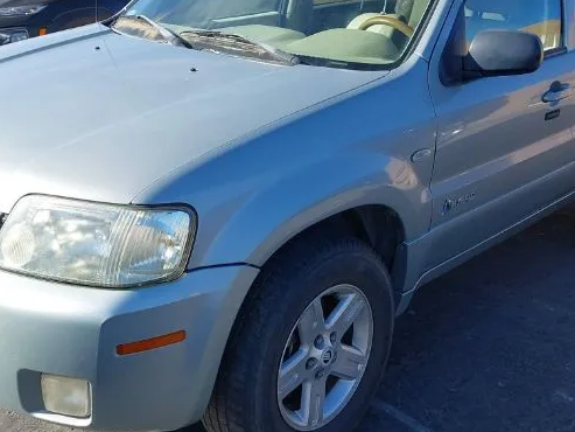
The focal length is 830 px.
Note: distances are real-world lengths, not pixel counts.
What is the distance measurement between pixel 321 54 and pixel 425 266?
3.06ft

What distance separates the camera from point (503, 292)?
4.37 m

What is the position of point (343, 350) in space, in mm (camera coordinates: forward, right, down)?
(2869, 194, 467)

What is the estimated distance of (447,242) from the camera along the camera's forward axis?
3380 mm

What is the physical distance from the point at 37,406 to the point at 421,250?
1.55 m

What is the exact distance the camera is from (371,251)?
2881mm

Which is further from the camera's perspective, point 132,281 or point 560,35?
point 560,35

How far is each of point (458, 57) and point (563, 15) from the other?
103 cm

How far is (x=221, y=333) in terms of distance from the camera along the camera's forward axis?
2.35 m

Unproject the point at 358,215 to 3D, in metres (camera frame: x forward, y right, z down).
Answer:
(2.95, 0.25, 0.00)

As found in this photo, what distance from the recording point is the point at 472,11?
3378 millimetres

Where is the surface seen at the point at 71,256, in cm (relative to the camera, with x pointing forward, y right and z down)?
(225, -59, 11)

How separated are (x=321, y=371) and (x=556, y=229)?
307 cm

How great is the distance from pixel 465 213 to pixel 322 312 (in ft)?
3.11

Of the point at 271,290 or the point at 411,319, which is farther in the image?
the point at 411,319

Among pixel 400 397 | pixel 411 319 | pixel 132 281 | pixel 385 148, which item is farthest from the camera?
pixel 411 319

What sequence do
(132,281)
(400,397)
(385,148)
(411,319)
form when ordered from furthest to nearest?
1. (411,319)
2. (400,397)
3. (385,148)
4. (132,281)

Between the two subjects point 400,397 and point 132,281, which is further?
point 400,397

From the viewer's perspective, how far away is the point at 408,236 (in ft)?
10.1

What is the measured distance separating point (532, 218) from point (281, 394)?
196cm

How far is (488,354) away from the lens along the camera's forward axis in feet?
12.2

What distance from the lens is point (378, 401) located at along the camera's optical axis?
332 centimetres

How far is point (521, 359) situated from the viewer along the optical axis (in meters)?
3.70
